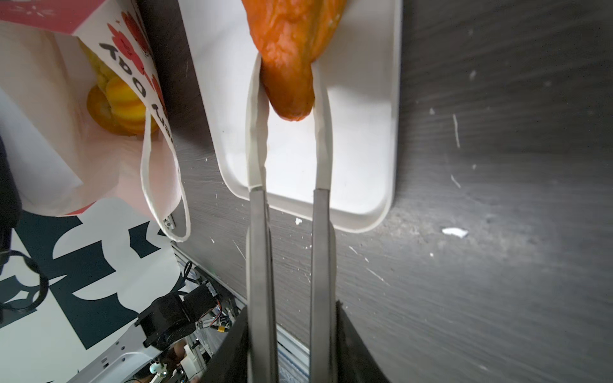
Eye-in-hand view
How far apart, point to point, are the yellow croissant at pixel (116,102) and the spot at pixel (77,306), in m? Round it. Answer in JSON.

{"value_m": 0.61}

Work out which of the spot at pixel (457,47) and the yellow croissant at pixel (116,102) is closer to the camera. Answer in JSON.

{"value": "spot at pixel (457,47)"}

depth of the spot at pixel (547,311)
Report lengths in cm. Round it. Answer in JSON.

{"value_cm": 11}

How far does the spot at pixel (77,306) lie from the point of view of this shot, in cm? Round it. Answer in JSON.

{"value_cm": 59}

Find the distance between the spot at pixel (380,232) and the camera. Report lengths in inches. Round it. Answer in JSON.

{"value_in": 7}

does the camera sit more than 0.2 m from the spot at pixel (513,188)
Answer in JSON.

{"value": false}

